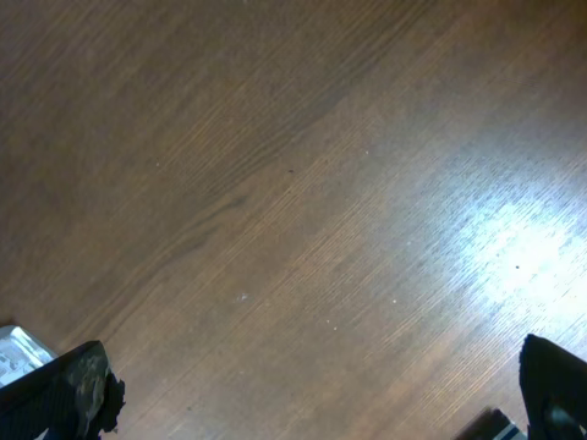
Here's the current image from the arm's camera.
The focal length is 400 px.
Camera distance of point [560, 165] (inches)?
13.6 inches
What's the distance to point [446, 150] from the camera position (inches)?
13.4 inches
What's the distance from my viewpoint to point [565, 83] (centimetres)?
33.5 centimetres
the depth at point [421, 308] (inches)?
14.3 inches
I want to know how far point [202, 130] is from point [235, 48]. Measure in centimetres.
7.1 centimetres
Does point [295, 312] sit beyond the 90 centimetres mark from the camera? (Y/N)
N
